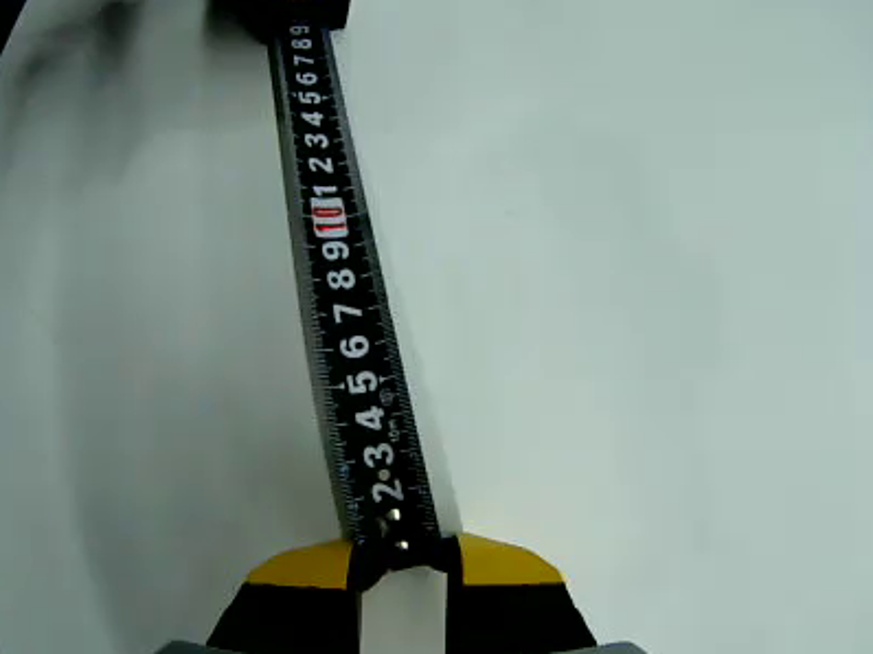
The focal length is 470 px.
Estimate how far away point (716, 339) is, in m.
0.14
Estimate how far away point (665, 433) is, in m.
0.14
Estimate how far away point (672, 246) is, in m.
0.15
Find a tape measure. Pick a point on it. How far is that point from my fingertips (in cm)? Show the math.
Where the fingertips would meet: at (418, 519), depth ≈ 12.5 cm
Tape measure: at (352, 350), depth ≈ 12.0 cm
Forward = object depth − fingertip depth = 12.0 − 12.5 = -0.5 cm
Right of the fingertips ≈ -1.8 cm
Down from the fingertips ≈ -5.1 cm
Straight-line distance = √(forward² + right² + down²) = √((-0.5)² + (-1.8)² + (-5.1)²) = 5.4 cm
